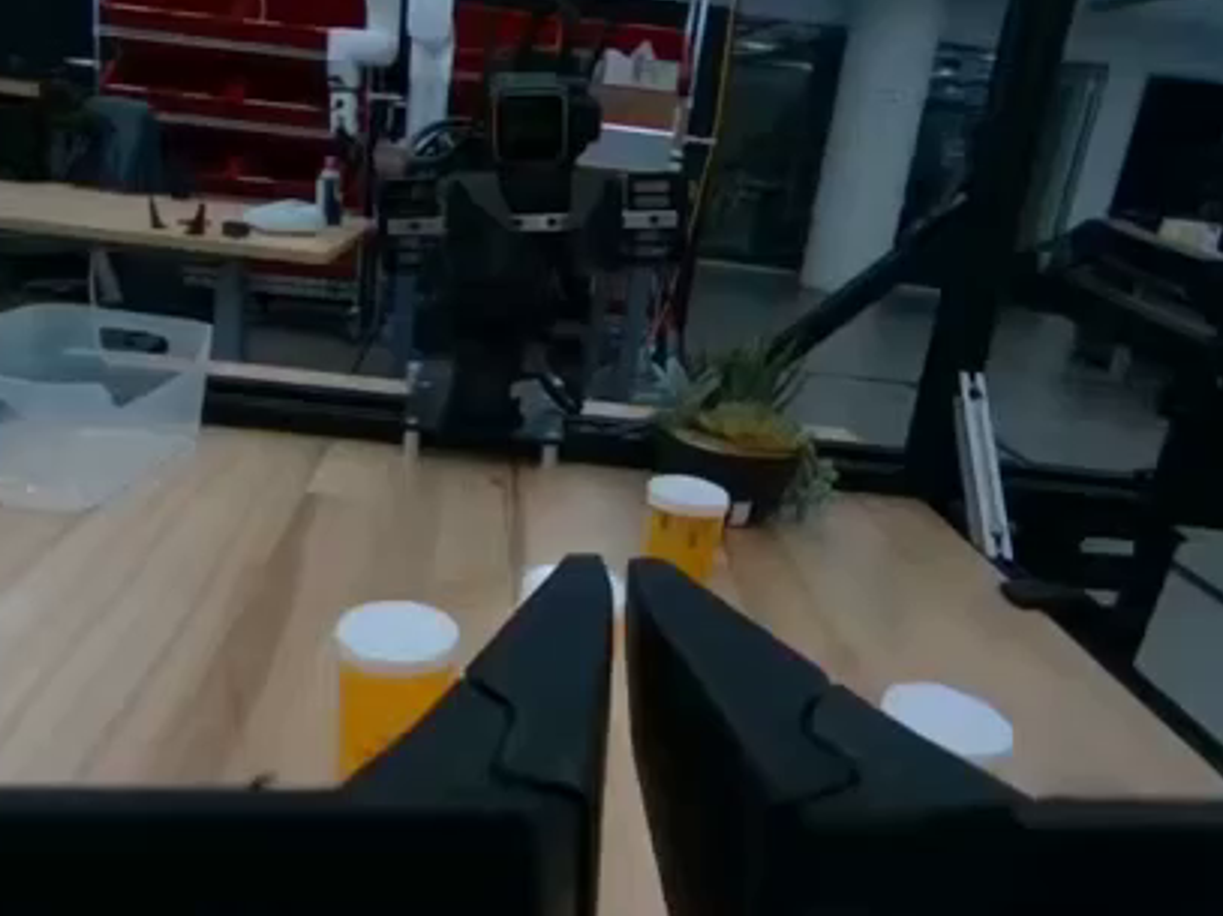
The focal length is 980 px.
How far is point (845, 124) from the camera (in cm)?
448.1
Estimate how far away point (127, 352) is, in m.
0.729
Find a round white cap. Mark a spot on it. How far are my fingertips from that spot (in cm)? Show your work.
Where the fingertips would meet: at (630, 610), depth ≈ 11.0 cm
Round white cap: at (395, 638), depth ≈ 36.1 cm
Ahead = object depth − fingertip depth = 36.1 − 11.0 = 25.1 cm
Right of the fingertips ≈ -6.4 cm
Down from the fingertips ≈ 5.5 cm
Straight-line distance = √(ahead² + right² + down²) = √(25.1² + (-6.4)² + 5.5²) = 26.5 cm
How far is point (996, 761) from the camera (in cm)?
33.8
